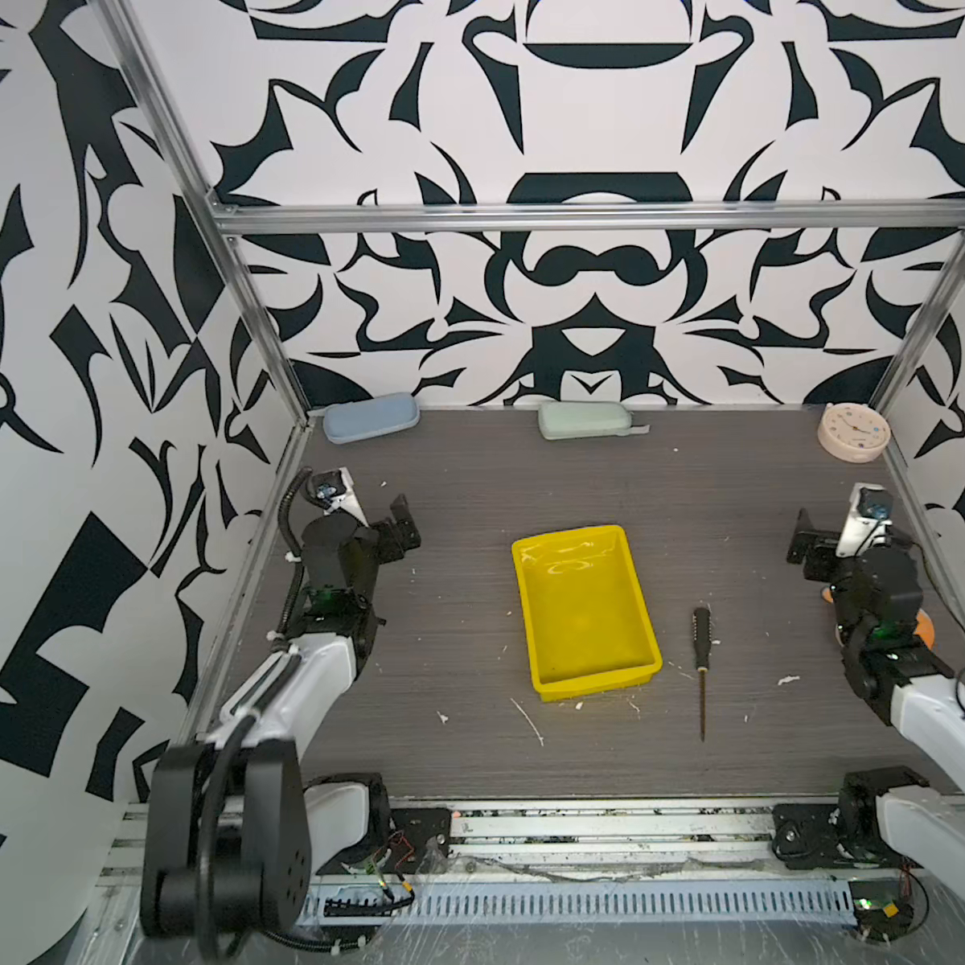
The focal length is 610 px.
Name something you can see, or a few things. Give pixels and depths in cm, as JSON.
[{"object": "black handled screwdriver", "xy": [700, 623], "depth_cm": 92.3}, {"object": "pink round clock", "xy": [852, 432], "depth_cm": 116.5}, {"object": "yellow plastic bin", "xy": [587, 627], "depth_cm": 93.0}, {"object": "green eyeglass case", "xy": [556, 421], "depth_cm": 117.1}]
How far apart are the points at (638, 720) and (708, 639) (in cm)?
15.7
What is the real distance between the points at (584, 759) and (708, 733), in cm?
17.4
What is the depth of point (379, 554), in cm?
78.1
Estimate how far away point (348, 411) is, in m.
1.195
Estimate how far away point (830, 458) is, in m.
1.163
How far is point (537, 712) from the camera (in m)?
0.860
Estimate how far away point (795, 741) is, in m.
0.831
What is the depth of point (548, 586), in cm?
98.0
